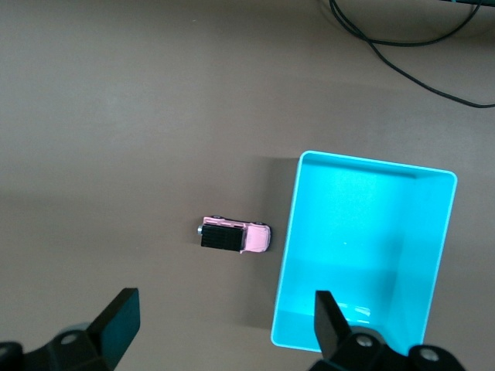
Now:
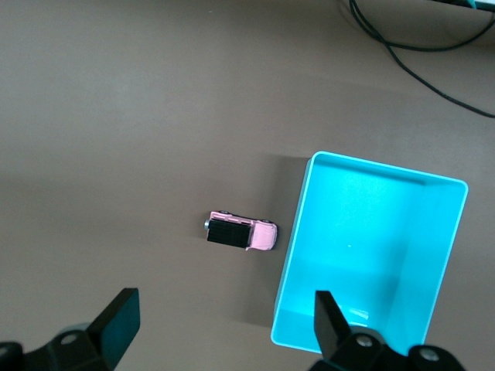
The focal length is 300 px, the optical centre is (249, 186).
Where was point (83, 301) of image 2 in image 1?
[84, 312]
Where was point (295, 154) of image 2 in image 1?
[285, 156]
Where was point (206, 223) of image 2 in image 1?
[199, 229]
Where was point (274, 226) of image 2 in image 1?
[267, 227]
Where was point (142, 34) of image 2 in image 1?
[128, 45]
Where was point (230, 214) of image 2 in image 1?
[222, 218]
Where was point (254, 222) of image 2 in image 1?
[246, 225]
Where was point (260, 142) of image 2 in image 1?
[250, 145]
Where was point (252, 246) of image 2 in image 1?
[246, 248]
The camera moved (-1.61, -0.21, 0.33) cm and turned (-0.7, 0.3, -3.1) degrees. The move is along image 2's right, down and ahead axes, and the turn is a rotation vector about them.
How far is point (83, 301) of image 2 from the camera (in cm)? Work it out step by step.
Match in image 1: (84, 312)
Lens distortion: small
Corrected for the turn = (84, 312) rotated by (0.7, -0.3, 3.1) degrees = (76, 299)
Disparity in x = 76 - 83 = -7 px, too small to triangulate
Depth ~ 58.4 cm
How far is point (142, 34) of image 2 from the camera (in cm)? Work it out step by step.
Match in image 1: (128, 45)
Lens distortion: small
Corrected for the turn = (128, 45) rotated by (0.7, -0.3, 3.1) degrees = (133, 34)
Disparity in x = 133 - 142 = -9 px, too small to triangulate
Depth ~ 52.9 cm
